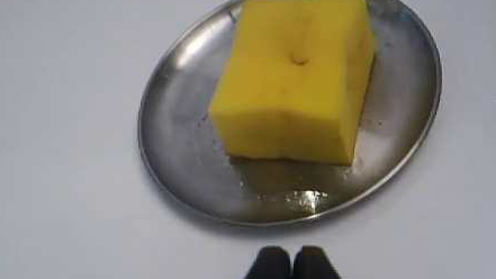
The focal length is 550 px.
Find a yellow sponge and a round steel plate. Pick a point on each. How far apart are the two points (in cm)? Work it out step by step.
Yellow sponge: at (296, 77), depth ~ 41.4 cm
Round steel plate: at (403, 105), depth ~ 44.7 cm
Difference across the image ~ 8.9 cm
Depth difference = 44.7 - 41.4 = 3.3 cm
Distance = sqrt(difference across the image**2 + depth difference**2) = sqrt(8.9**2 + 3.3**2) = 9.5 cm
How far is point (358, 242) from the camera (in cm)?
39.6
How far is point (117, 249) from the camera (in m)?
0.447
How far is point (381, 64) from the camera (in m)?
0.477
